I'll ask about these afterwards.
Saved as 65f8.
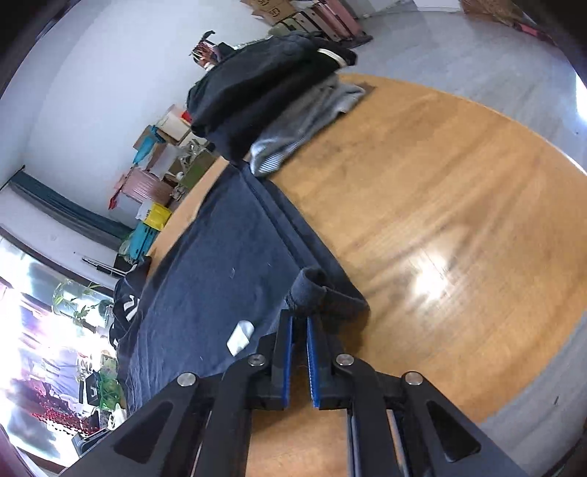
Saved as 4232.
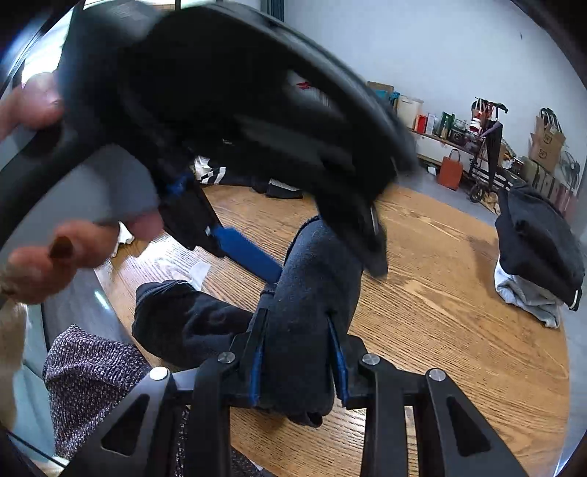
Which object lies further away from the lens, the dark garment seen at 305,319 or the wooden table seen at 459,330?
wooden table
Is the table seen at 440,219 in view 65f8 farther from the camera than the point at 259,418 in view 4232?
No.
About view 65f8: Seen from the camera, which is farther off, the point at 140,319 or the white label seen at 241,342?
point at 140,319
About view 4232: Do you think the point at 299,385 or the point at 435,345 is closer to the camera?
point at 299,385
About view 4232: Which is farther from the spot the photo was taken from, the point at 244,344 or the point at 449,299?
point at 449,299
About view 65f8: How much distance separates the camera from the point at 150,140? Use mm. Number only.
1731
